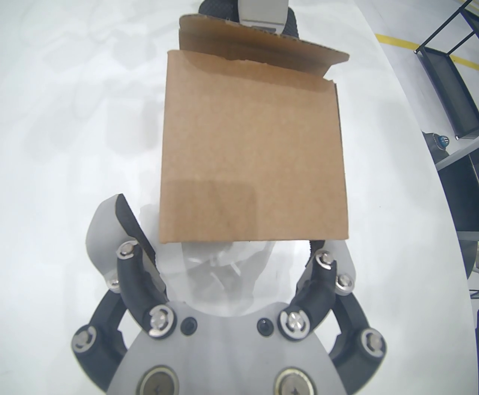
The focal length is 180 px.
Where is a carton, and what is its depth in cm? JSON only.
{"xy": [252, 162], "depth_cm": 7.4}
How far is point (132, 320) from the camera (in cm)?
12.0
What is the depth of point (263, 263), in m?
0.146
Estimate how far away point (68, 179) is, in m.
0.136
